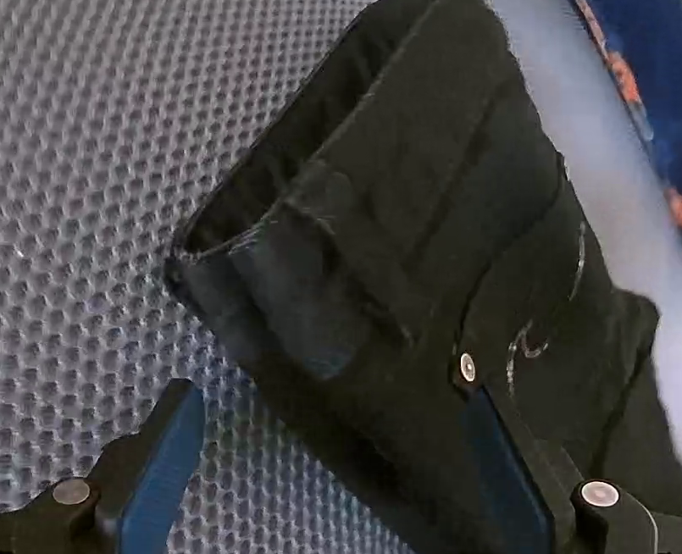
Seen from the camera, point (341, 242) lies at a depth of 12.2 cm.
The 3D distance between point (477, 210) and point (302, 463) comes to 9.3 cm.
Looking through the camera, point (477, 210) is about 16.1 cm away.
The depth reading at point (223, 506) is 12.0 cm.
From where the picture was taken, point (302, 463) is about 13.8 cm away.
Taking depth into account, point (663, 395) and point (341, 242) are 42.2 cm apart.
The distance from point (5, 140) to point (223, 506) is 10.1 cm.
